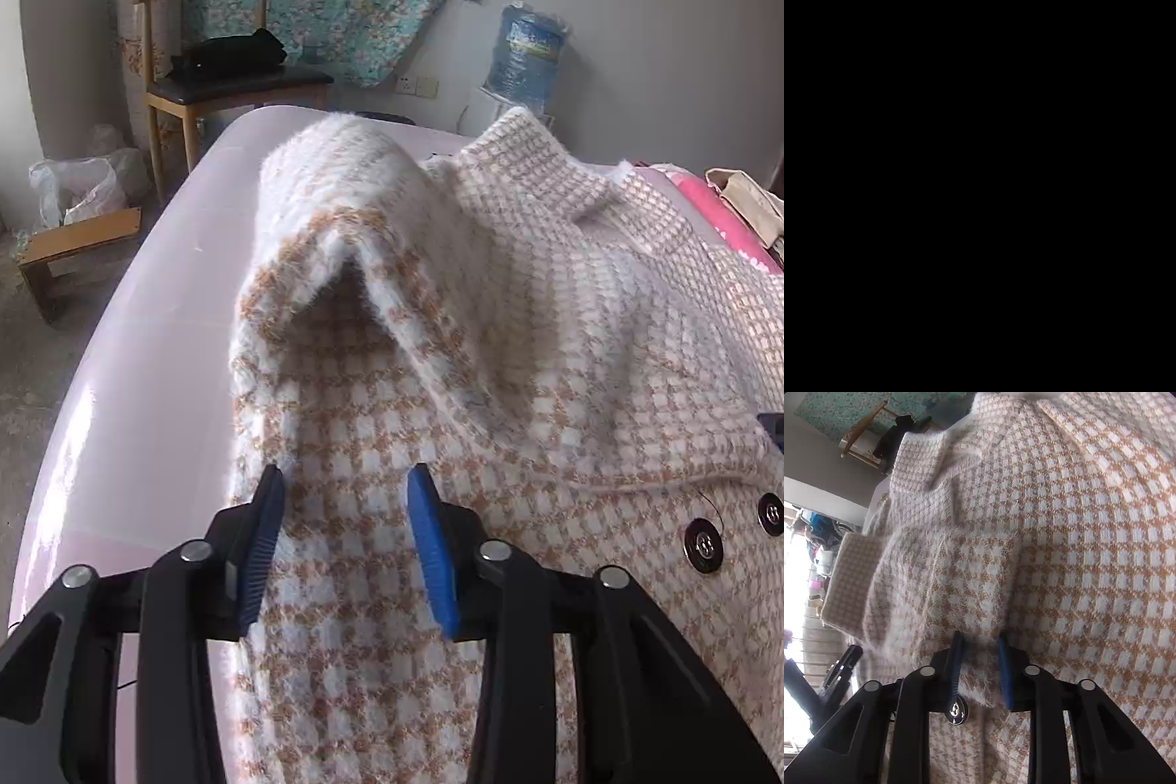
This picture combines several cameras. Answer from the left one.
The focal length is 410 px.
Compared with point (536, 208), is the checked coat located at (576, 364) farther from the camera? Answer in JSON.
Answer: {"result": false}
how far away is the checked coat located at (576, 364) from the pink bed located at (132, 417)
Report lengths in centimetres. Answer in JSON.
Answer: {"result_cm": 18.4}
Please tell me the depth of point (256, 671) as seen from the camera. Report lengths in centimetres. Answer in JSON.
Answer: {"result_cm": 8.7}
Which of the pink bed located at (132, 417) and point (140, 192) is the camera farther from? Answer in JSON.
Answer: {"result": "point (140, 192)"}
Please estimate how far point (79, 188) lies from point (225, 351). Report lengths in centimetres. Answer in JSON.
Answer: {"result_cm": 117.2}
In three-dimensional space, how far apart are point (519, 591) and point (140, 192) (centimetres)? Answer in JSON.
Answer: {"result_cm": 141.6}
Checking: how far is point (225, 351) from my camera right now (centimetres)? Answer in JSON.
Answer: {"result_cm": 16.1}
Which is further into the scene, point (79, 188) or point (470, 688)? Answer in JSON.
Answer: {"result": "point (79, 188)"}
